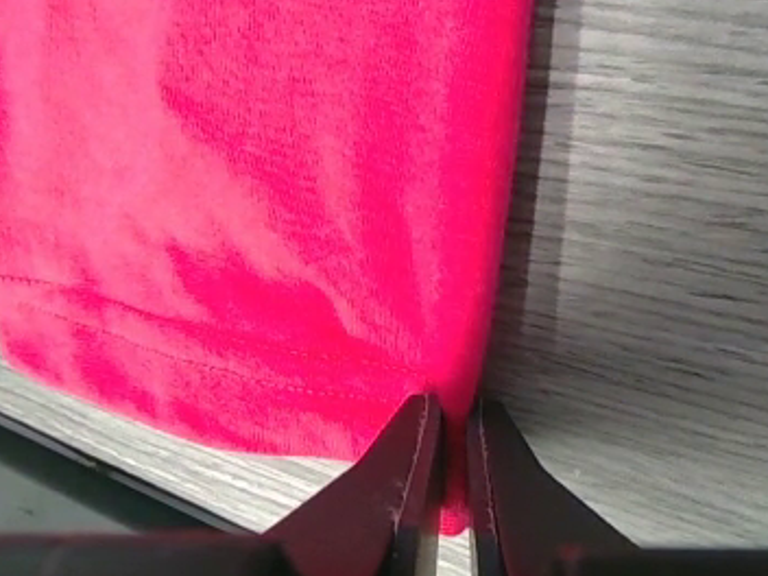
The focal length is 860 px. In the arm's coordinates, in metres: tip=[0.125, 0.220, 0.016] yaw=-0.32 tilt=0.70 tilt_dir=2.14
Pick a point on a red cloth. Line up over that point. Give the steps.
Red cloth: pixel (186, 49)
Where the gripper would land: (452, 418)
Gap right in the picture ~ -0.051 m
Gap up in the picture ~ 0.059 m
Picture right, in the arm's axes = (cos(yaw), sin(yaw)) = (cos(-0.32), sin(-0.32)) = (0.949, -0.315)
Picture up, in the arm's axes = (-sin(yaw), cos(yaw)) = (0.315, 0.949)
Move = gap right * picture right + gap up * picture up = -0.051 * (0.949, -0.315) + 0.059 * (0.315, 0.949) = (-0.030, 0.072) m
New position = tip + move = (0.125, 0.220) + (-0.030, 0.072) = (0.095, 0.292) m
Distance to move = sqrt((-0.030)**2 + 0.072**2) = 0.078 m
Lined up to begin with (within 0.02 m)? 0.078 >= 0.02, so no
